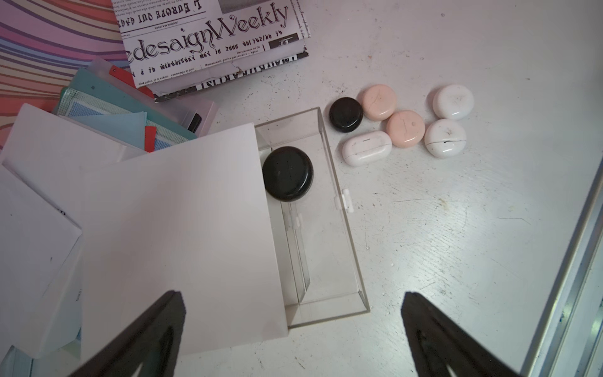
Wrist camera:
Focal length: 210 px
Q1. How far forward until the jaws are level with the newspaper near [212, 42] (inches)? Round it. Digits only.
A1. 11

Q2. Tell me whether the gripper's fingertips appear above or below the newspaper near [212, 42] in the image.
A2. below

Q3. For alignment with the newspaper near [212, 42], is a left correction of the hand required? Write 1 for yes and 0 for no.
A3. 1

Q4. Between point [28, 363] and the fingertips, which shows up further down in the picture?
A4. point [28, 363]

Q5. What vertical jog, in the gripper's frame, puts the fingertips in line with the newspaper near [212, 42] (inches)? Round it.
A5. up: 5

